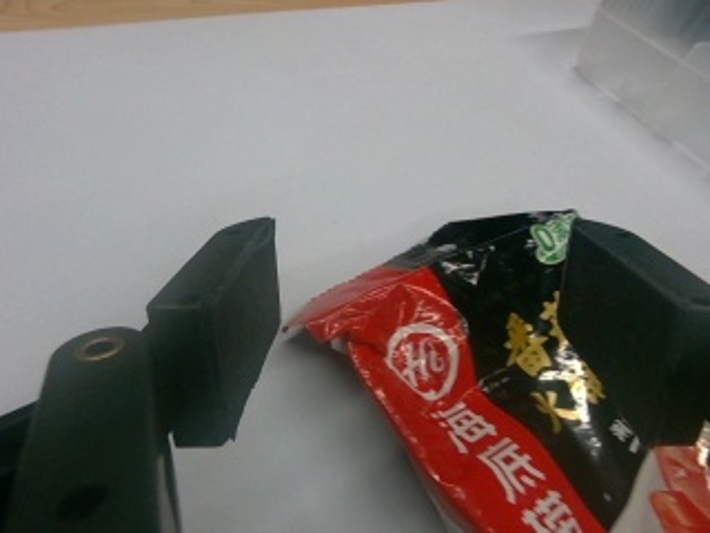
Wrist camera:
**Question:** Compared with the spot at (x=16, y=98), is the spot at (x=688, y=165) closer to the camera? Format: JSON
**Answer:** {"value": false}

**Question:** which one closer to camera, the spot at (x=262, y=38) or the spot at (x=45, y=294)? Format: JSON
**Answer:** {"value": "spot at (x=45, y=294)"}

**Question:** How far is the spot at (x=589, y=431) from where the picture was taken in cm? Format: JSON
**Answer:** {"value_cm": 16.3}

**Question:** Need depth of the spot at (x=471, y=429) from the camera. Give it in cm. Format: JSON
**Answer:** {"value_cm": 15.3}

